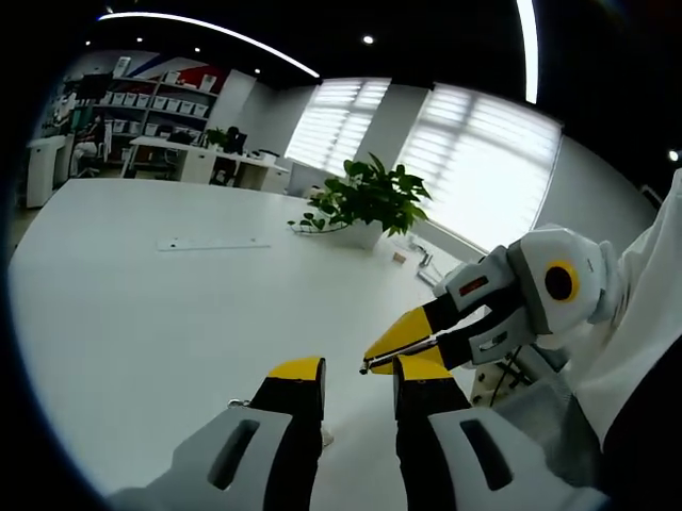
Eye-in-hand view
Query: Distance of pixel (346,373) from the lens?
Result: Close to 29 centimetres.
Query: Distance of pixel (455,212) from the lens?
Result: Close to 227 centimetres.
Query: Distance of pixel (347,355) from the lens?
Result: Close to 33 centimetres.
Query: Distance of pixel (441,183) from the lens?
Result: Close to 233 centimetres.
Query: Distance of pixel (459,413) from the lens?
Result: Close to 6 centimetres.
Query: Distance of pixel (384,214) from the lens?
Result: Close to 80 centimetres.
Query: Roughly how far is pixel (441,183) from pixel (459,413) in the actual scene?
Result: 262 centimetres or so.
Query: How far is pixel (455,212) away from pixel (346,373)?
Result: It's about 236 centimetres.
